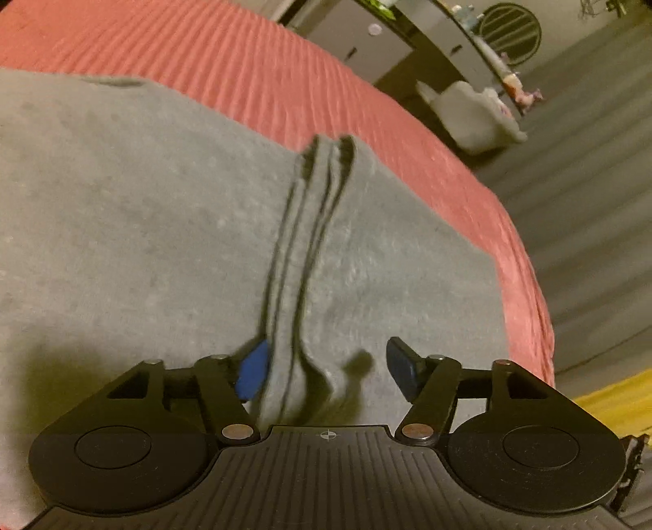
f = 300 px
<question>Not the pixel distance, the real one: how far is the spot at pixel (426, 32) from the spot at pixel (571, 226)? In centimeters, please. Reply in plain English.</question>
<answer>The real-world distance between the spot at pixel (426, 32) and the spot at pixel (571, 226) is approximately 112.3 cm.</answer>
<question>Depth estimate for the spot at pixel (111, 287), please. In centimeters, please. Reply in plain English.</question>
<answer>Measured from the camera, the spot at pixel (111, 287) is 10.9 cm away.</answer>
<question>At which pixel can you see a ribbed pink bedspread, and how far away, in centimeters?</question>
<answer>(228, 53), 21.5 cm</answer>
